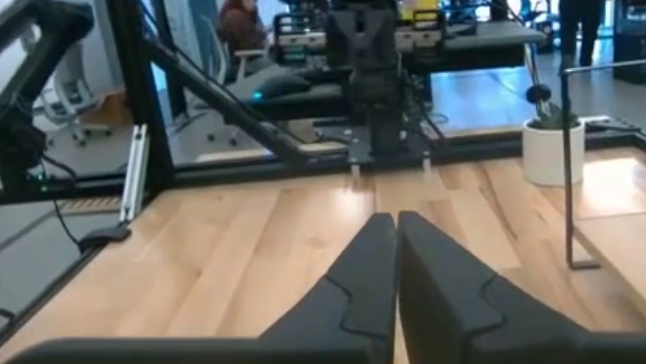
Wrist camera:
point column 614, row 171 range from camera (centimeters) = 64
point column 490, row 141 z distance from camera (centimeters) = 78
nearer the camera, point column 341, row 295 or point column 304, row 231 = point column 341, row 295
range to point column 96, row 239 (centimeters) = 65
